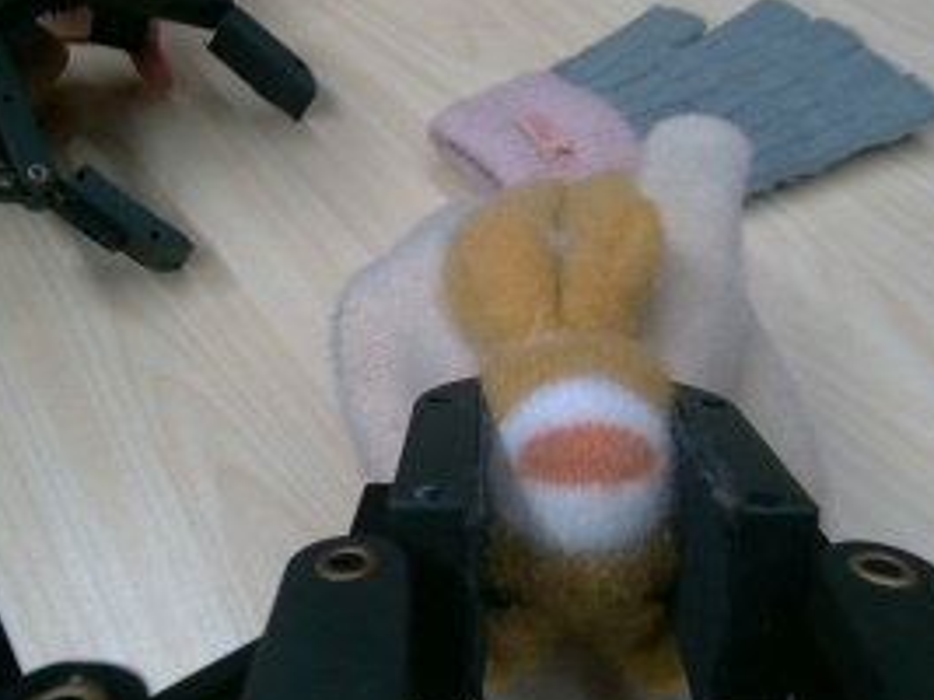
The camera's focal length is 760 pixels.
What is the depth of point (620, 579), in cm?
8.2
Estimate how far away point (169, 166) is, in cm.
29.0
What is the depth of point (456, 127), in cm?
25.3
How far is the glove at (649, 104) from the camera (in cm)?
25.6
